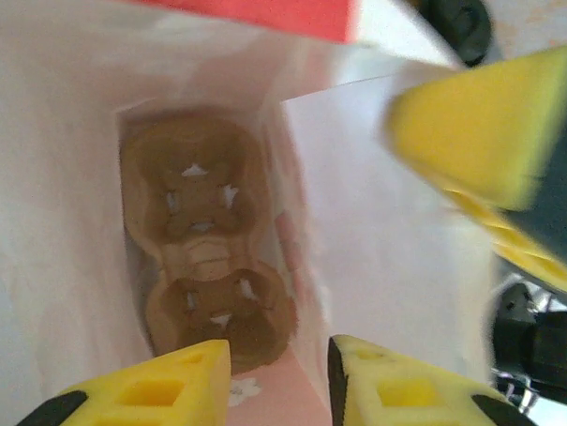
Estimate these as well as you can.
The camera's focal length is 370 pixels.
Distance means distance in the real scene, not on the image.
<question>How far are point (490, 98) and point (484, 210) from each other?</question>
<answer>0.024 m</answer>
<question>Camera-to-point (398, 144) range?</question>
<answer>0.096 m</answer>
<question>Can you tell how far point (425, 372) is from the camera?</question>
<answer>0.070 m</answer>
<question>What's the depth to point (134, 369)?</question>
<answer>0.072 m</answer>
<question>please estimate depth for point (490, 98)</question>
<answer>0.080 m</answer>
<question>What's the distance to point (550, 64) from the camera position?</question>
<answer>0.073 m</answer>
<question>how far is it point (134, 369) to point (398, 144)</question>
<answer>0.081 m</answer>
